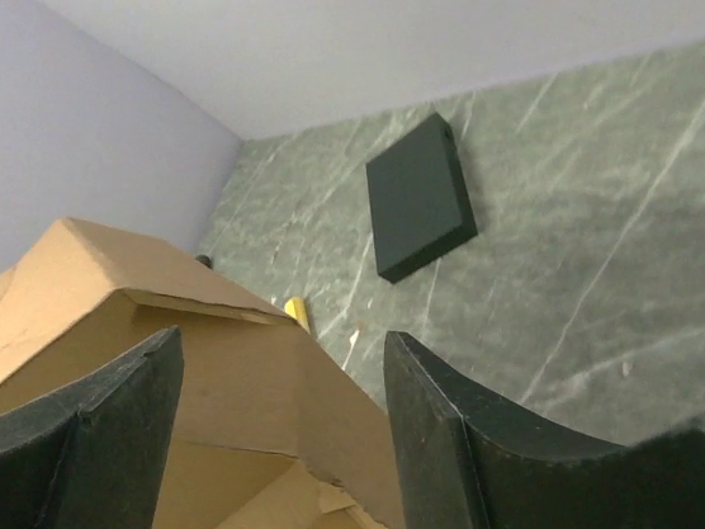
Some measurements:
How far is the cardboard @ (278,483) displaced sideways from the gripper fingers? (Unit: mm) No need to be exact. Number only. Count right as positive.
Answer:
-19
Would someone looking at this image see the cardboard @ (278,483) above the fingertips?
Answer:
no
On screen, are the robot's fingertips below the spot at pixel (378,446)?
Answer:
no
